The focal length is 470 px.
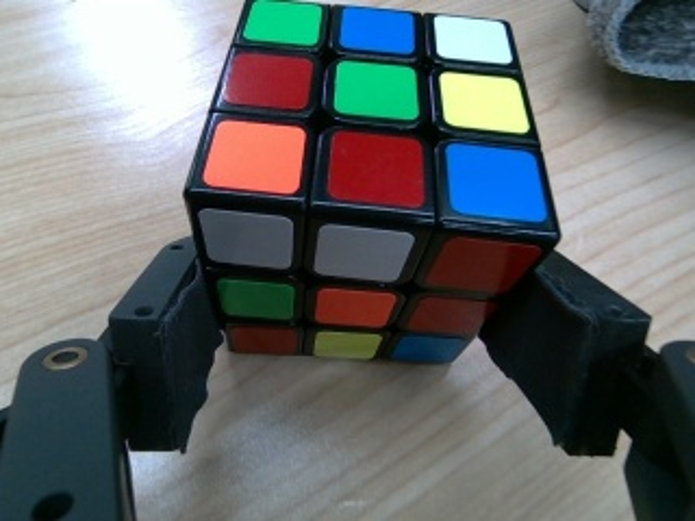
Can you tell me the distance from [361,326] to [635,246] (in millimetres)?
102

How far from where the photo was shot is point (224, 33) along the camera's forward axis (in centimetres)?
18.1

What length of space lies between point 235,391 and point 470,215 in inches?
2.79

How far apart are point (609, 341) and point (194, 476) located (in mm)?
81

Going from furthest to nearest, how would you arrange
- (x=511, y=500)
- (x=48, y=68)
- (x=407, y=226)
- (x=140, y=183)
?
(x=48, y=68), (x=140, y=183), (x=511, y=500), (x=407, y=226)

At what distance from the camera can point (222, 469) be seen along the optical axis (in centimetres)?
9.8

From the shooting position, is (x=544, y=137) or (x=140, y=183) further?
(x=544, y=137)

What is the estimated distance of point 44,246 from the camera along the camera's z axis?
121mm

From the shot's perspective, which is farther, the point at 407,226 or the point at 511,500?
the point at 511,500

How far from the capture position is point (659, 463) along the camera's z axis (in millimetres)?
66

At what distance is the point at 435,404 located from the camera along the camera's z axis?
4.42 inches

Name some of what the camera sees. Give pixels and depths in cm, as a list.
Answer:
- scrambled colourful puzzle cube (365, 185): 6.3 cm

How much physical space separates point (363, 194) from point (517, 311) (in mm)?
38

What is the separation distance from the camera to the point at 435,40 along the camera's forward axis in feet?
0.265

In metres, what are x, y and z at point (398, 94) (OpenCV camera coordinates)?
(0.008, -0.025, 0.073)

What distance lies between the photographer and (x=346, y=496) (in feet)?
0.325

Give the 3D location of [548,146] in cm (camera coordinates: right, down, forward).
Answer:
(6.8, -3.9, 16.7)

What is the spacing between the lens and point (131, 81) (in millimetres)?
160
